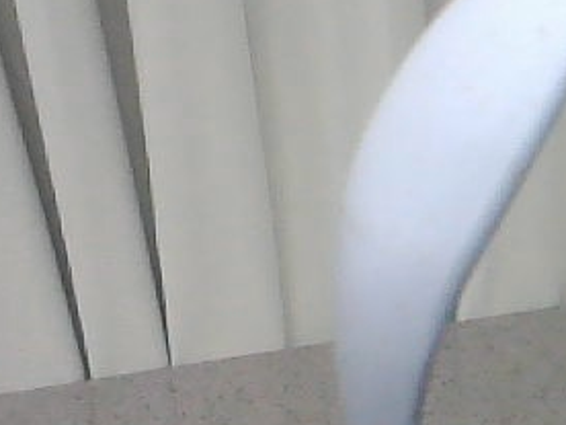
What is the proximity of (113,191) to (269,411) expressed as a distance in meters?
0.193

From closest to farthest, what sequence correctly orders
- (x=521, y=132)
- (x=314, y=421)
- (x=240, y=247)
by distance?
(x=521, y=132), (x=314, y=421), (x=240, y=247)

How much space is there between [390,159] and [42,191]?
0.676m

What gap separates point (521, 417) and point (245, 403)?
0.200 metres

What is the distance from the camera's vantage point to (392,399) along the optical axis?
9.2 cm

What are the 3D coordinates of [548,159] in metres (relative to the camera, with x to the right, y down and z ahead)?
(0.215, -0.044, 0.811)

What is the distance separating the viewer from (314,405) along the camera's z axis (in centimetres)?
72.6

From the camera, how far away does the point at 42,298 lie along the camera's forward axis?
76.2 cm

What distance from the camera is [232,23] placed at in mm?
732

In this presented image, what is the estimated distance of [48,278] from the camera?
759 mm

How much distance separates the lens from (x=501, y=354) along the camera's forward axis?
775mm

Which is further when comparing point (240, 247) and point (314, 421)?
point (240, 247)

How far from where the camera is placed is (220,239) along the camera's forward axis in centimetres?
77.5

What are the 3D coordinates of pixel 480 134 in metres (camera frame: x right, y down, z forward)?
(0.017, -0.007, 0.089)

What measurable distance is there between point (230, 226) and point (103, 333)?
0.412ft

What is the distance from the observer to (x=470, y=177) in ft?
0.286

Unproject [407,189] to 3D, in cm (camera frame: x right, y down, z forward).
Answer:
(1.1, -0.2, 9.1)

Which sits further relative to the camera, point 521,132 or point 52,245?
point 52,245

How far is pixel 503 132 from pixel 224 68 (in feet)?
2.160

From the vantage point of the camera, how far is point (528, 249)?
0.829 meters

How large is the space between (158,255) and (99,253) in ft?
0.139

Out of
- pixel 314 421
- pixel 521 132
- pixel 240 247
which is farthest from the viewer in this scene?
pixel 240 247
